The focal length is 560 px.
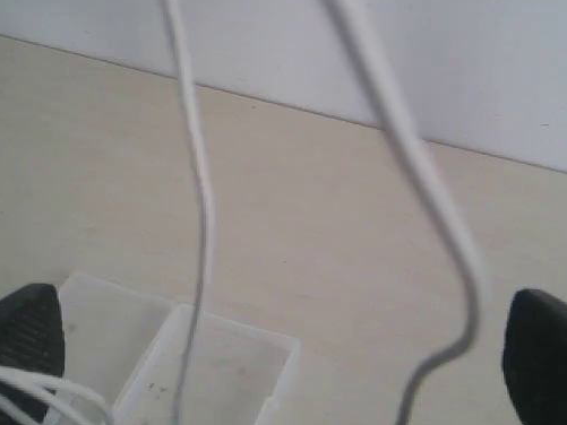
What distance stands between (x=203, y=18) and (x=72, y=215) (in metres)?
0.227

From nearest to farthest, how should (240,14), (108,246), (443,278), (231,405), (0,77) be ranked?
(231,405), (443,278), (108,246), (240,14), (0,77)

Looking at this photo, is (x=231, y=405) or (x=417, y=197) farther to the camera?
(x=417, y=197)

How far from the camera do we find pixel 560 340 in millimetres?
102

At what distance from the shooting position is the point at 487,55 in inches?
16.99

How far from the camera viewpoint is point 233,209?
0.484 metres

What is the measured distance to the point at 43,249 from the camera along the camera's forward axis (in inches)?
18.68

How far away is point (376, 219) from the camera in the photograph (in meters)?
0.461

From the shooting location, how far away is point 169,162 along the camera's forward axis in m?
0.533

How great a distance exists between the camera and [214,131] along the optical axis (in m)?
0.557

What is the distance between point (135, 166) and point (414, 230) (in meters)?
0.267

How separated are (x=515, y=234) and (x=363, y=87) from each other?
18.5cm

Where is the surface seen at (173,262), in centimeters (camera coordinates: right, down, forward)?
(-8.8, 4.0, 45.2)

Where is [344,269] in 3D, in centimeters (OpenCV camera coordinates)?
(4.7, 4.4, 43.1)

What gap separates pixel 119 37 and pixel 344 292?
1.324 ft

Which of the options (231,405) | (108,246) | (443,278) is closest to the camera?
(231,405)

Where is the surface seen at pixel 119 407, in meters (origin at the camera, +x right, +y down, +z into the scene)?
(-0.107, 0.126, 0.376)

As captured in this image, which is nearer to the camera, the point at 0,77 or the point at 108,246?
the point at 108,246

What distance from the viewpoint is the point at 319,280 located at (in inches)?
16.83

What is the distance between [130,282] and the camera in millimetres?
443

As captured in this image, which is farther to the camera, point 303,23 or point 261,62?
point 261,62

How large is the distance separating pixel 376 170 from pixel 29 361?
418mm

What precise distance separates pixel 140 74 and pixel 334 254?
1.132ft
